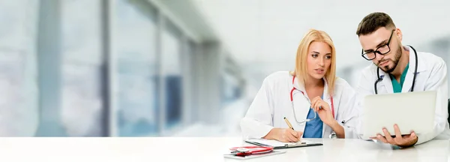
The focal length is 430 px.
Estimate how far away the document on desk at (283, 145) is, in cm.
179.8
